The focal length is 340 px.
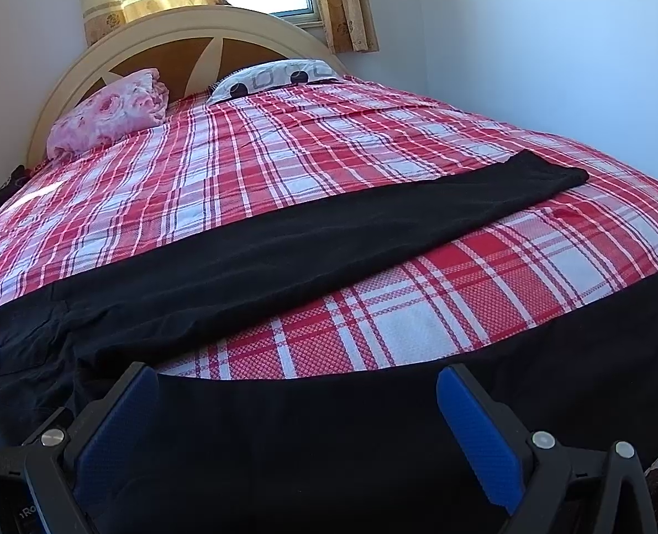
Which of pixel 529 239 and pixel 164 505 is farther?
pixel 529 239

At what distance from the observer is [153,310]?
26.7 cm

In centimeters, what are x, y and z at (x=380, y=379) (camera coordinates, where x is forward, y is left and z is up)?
(17.7, -2.9, -6.1)

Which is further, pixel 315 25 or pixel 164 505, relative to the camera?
pixel 315 25

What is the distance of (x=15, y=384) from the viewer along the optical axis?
20.0 centimetres

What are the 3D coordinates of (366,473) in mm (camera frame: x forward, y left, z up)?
(141, -20, -99)

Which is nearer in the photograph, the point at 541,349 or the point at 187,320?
the point at 541,349

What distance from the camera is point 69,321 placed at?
0.265 metres

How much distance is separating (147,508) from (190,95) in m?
1.799

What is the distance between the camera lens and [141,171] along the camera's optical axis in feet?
2.181

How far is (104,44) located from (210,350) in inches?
71.23

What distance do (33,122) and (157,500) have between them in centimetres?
205.1

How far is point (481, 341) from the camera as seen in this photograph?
0.201 meters

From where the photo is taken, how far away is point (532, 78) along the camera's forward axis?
49.06 inches

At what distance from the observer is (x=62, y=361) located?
236 mm

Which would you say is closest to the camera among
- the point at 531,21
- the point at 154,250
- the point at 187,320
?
the point at 187,320

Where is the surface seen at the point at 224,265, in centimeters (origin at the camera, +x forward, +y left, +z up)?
(31.1, 9.9, 0.1)

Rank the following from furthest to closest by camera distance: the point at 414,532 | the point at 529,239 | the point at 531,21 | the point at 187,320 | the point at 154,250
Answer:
the point at 531,21
the point at 154,250
the point at 529,239
the point at 187,320
the point at 414,532

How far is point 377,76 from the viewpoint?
178.9cm

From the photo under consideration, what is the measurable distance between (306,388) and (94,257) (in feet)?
1.273

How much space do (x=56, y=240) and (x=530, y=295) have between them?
651 mm

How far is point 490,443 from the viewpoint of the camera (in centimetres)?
7.4

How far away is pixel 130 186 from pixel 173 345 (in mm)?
539
